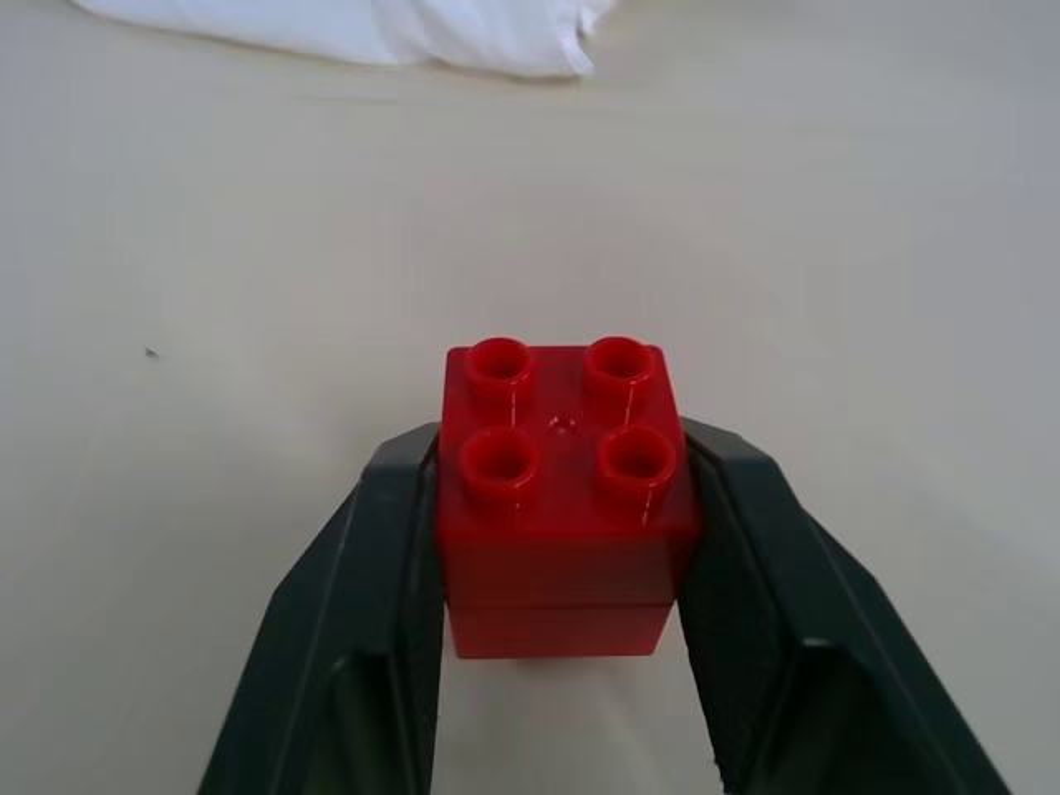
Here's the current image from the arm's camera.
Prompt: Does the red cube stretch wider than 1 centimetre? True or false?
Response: True.

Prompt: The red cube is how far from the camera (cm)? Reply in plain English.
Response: Approximately 7.5 centimetres.

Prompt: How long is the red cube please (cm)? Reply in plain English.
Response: 4.3 centimetres, roughly.

